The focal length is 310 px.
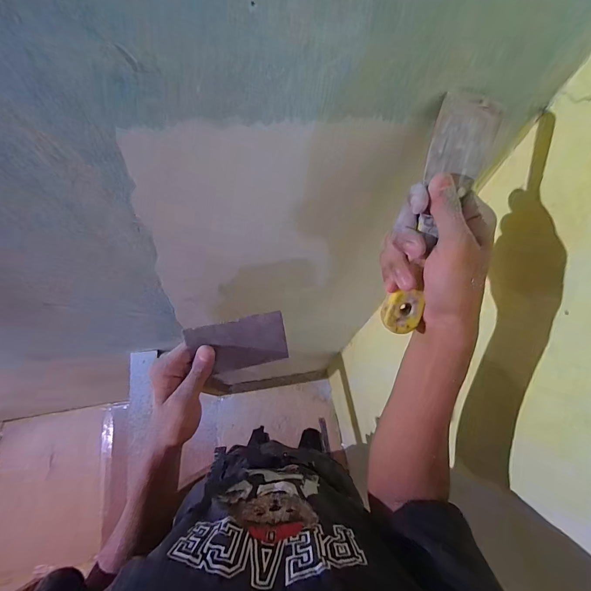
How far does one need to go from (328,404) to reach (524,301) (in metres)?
1.38

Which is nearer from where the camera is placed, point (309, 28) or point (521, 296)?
point (309, 28)

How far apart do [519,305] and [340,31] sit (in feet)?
0.94

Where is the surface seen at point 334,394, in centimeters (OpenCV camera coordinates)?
(19.8, 50.3, 156.3)

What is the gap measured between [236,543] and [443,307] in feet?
0.87

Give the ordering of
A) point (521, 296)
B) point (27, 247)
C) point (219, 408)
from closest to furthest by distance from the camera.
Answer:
point (521, 296) < point (27, 247) < point (219, 408)

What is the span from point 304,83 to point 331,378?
1501mm

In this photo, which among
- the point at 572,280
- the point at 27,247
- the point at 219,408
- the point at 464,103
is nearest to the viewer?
the point at 464,103

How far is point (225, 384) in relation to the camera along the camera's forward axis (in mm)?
1590

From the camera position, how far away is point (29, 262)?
3.248 feet

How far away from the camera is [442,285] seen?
238 millimetres

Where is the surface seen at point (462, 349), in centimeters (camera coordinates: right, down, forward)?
(13.9, 4.5, 25.7)

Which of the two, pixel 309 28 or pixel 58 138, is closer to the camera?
pixel 309 28

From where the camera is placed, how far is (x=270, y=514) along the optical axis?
1.070 ft

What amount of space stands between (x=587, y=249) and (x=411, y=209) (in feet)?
0.44

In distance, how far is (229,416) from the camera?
1591mm

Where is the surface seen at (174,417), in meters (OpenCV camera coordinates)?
(-0.117, 0.118, 0.298)

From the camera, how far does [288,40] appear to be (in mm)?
177

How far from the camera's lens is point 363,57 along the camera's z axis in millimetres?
192

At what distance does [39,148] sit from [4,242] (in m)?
0.89

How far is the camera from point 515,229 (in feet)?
0.98

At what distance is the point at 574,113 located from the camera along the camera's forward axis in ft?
0.75

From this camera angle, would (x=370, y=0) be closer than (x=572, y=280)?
Yes
